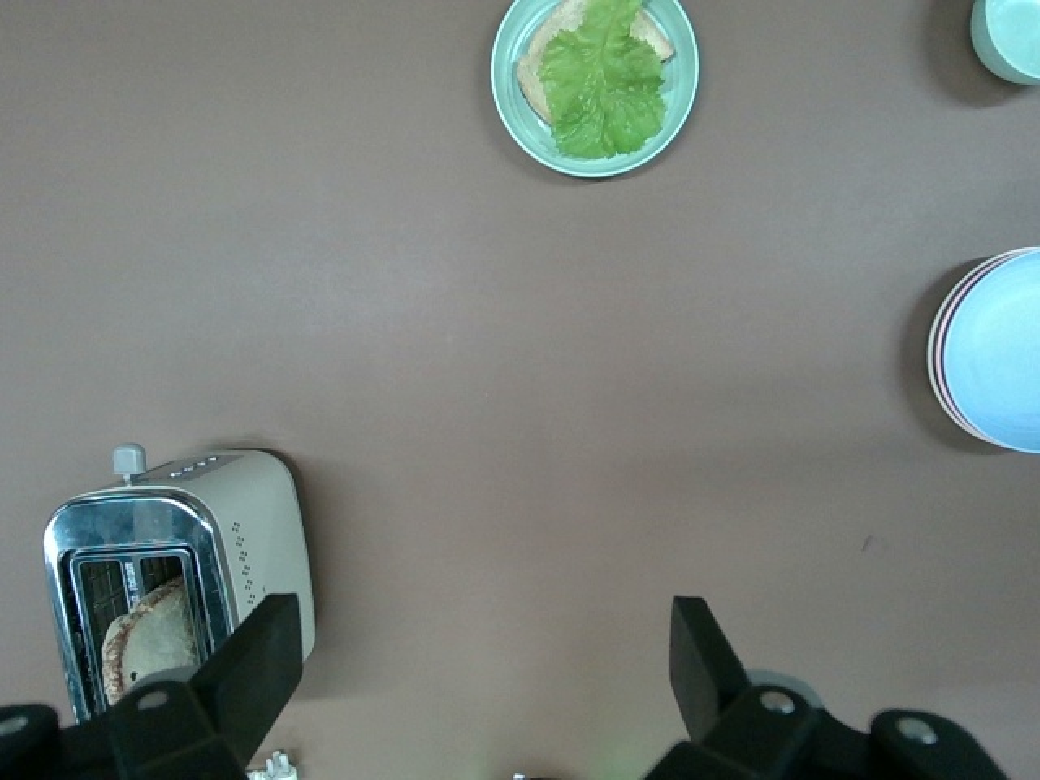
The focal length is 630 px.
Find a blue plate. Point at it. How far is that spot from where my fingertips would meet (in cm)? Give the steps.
Where the fingertips would meet: pixel (485, 635), depth ≈ 16.4 cm
Blue plate: pixel (992, 350), depth ≈ 60.7 cm
Ahead = object depth - fingertip depth = 60.7 - 16.4 = 44.3 cm
Right of the fingertips ≈ 46.5 cm
Down from the fingertips ≈ -10.8 cm
Straight-line distance = √(ahead² + right² + down²) = √(44.3² + 46.5² + (-10.8)²) = 65.1 cm
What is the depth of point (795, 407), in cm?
65.8
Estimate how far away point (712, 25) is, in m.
0.616
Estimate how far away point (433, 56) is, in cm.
62.8
